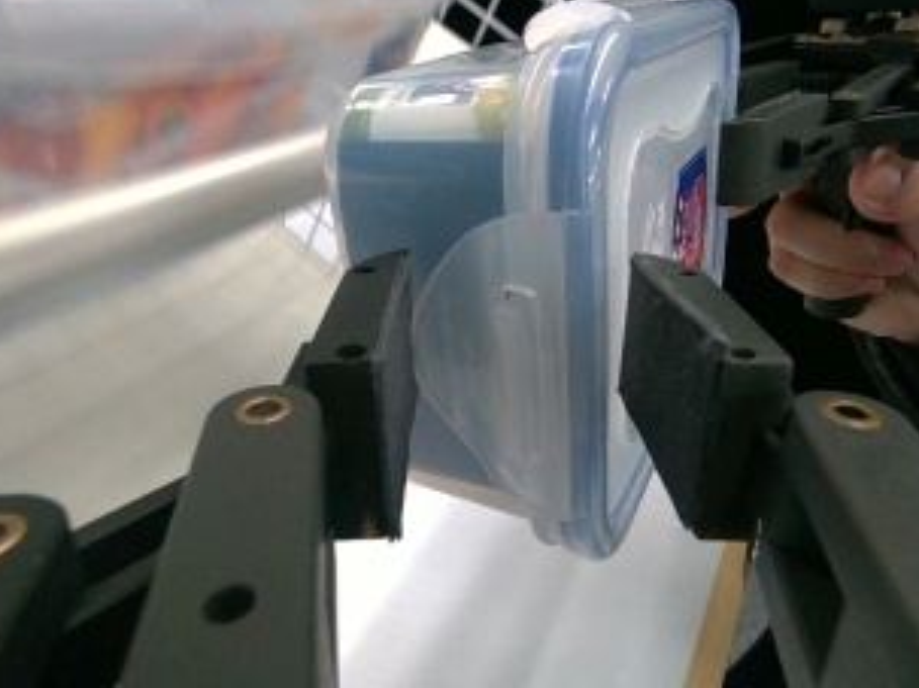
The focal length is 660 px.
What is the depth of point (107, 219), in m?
0.154
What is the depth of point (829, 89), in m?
0.225
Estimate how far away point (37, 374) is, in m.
0.317
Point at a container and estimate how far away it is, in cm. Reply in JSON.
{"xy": [523, 150], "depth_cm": 10.9}
